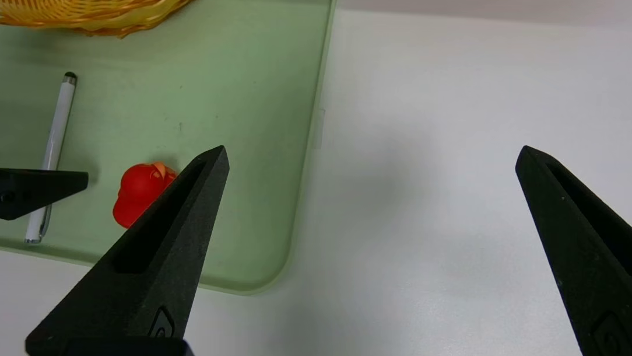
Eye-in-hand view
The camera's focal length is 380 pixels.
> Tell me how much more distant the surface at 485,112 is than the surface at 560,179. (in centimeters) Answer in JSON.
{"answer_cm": 16.7}
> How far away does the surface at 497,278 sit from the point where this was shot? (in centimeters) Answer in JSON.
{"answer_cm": 24.2}
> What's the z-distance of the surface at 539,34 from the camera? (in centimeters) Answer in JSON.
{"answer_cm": 26.6}
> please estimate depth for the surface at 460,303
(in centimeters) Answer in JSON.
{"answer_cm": 24.4}
